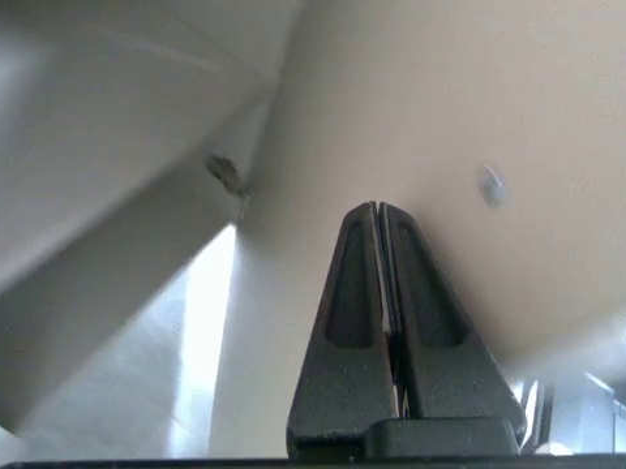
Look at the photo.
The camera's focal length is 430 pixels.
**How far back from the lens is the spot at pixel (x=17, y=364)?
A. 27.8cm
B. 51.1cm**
B

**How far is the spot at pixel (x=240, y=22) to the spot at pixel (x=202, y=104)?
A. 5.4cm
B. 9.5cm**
B

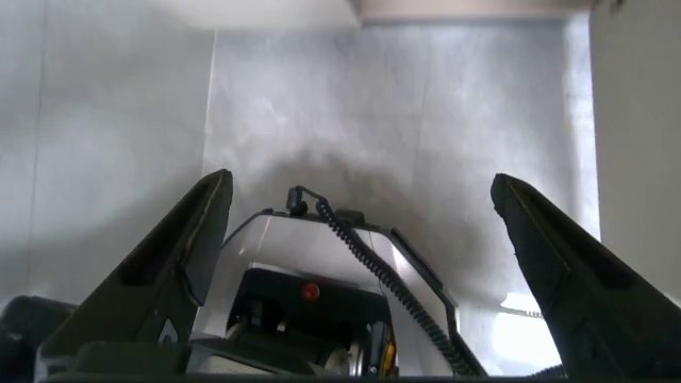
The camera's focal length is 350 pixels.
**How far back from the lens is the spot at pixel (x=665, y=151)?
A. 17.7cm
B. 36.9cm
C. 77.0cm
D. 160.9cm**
B

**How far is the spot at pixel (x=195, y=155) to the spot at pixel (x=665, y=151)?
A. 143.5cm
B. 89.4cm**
B

